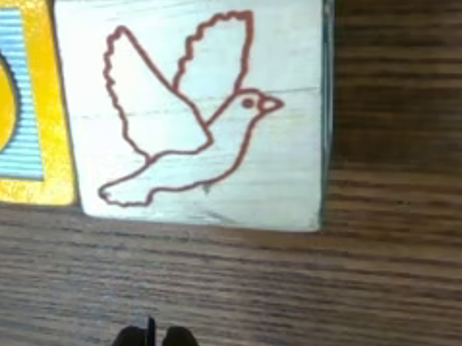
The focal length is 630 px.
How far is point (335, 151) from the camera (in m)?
0.098
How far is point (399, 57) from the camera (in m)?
0.090
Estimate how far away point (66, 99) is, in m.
0.075
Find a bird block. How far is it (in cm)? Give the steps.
Pixel: (194, 37)
Endpoints: (66, 90), (329, 90)
Span in the image = 329 - 66 = 263 px
Physical span: about 3.0 cm
Depth = focal length * physical span / span in the image = 630 * 3.0 / 263 = 7.2 cm
